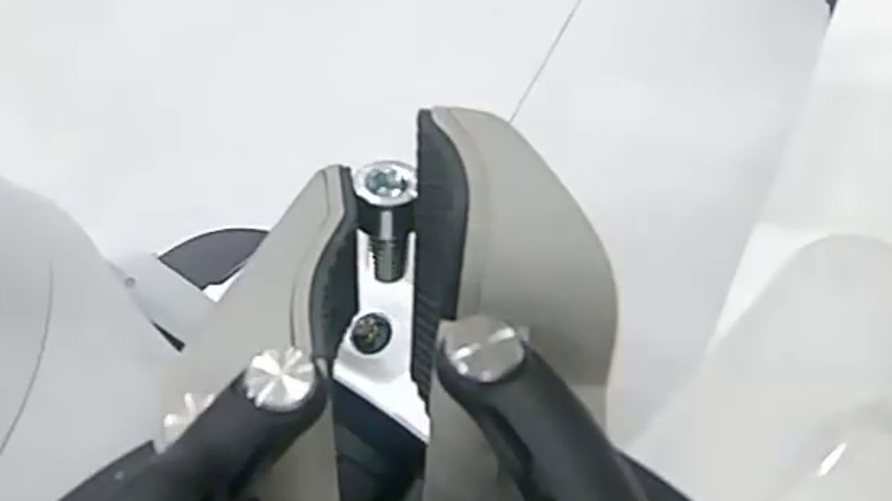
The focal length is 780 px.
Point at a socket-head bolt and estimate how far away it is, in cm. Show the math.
Position in the image: (387, 211)
Endpoints: (382, 160), (393, 282)
Size in pixels = √((393 - 382)² + (282 - 160)²) = 122 px
Real size ≈ 1.8 cm
Depth = focal length × real size / size in pixels = 780 × 1.8 / 122 = 11.5 cm
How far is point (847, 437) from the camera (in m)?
0.29
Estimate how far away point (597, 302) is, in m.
0.09
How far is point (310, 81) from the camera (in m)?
1.92
